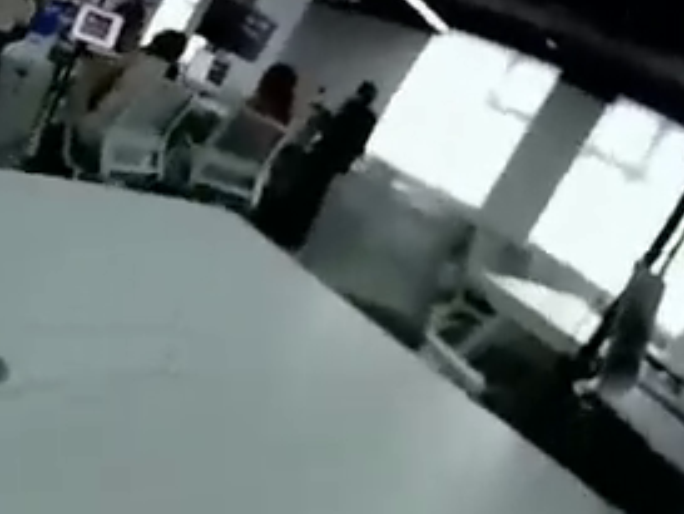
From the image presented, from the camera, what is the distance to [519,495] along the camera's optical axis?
59.3 cm

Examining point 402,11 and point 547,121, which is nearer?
point 547,121

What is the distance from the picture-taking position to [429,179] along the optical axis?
5.329m

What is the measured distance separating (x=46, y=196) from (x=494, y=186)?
462.2 centimetres

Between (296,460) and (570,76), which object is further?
(570,76)

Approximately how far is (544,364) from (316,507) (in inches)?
73.14

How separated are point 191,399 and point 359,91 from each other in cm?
355.1

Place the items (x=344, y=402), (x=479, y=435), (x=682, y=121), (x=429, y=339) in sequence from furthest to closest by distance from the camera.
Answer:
(x=682, y=121)
(x=429, y=339)
(x=479, y=435)
(x=344, y=402)

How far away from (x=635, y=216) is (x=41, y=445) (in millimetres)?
4787

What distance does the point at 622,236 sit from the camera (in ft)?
13.886

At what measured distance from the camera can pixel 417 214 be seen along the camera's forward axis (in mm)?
1605

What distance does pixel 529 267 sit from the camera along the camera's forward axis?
461.2 centimetres

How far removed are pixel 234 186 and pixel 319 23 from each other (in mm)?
4161

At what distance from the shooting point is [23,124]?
253.6 centimetres

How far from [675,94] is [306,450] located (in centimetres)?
459.9

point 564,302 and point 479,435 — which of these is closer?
point 479,435

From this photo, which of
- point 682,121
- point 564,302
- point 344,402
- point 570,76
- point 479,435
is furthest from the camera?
point 570,76

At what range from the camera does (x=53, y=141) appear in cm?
255.8

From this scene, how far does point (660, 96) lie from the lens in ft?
13.055

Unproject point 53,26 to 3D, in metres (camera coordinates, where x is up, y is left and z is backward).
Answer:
(2.237, 2.798, -4.140)

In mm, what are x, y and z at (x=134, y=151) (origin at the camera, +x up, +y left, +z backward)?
(569, 1093, -2588)

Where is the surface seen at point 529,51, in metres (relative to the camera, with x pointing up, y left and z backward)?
(2.178, -1.801, -4.943)

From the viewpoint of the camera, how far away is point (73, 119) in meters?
2.453
